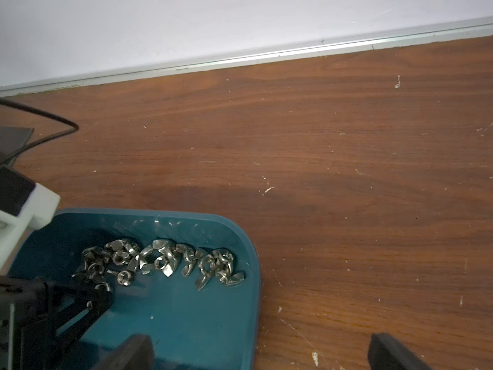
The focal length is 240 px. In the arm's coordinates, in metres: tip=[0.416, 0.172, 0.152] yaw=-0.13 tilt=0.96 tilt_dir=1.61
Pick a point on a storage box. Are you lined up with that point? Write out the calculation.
Storage box: pixel (194, 331)
Where the gripper would land, going straight down: (285, 347)
Error right in the image ~ -0.085 m
Error up in the image ~ 0.011 m
Image right, in the arm's axes = (cos(yaw), sin(yaw)) = (cos(-0.13), sin(-0.13)) = (0.992, -0.130)
Image up, in the arm's axes = (-sin(yaw), cos(yaw)) = (0.130, 0.992)
Move = error right * image right + error up * image up = -0.085 * (0.992, -0.130) + 0.011 * (0.130, 0.992) = (-0.083, 0.022) m
Target = tip + move = (0.416, 0.172) + (-0.083, 0.022) = (0.333, 0.194) m
Length of the move = sqrt((-0.083)**2 + 0.022**2) = 0.086 m
Lined up (within 0.02 m)? 0.086 >= 0.02, so no
